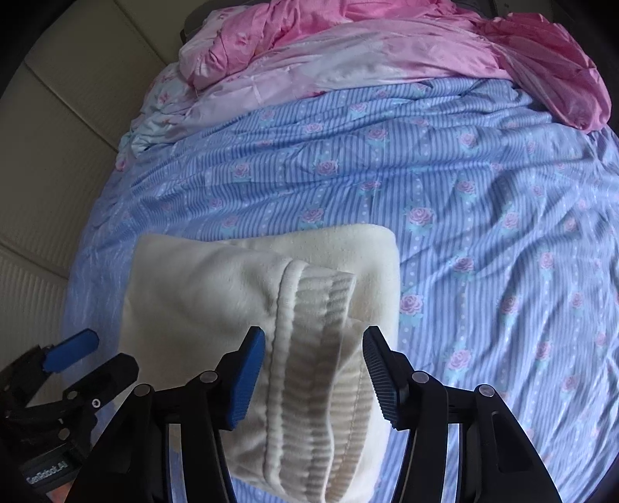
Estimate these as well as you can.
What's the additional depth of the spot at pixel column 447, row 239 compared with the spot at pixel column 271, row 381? 56 mm
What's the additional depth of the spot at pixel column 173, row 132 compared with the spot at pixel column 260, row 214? 147 mm
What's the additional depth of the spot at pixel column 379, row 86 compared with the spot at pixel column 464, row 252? 72 mm
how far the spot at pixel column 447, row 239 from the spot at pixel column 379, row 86 238 mm
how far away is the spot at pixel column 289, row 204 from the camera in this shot 250 mm
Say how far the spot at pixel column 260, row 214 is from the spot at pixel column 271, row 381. 179 mm
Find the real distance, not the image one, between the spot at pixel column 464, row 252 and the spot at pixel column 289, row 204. 182 mm
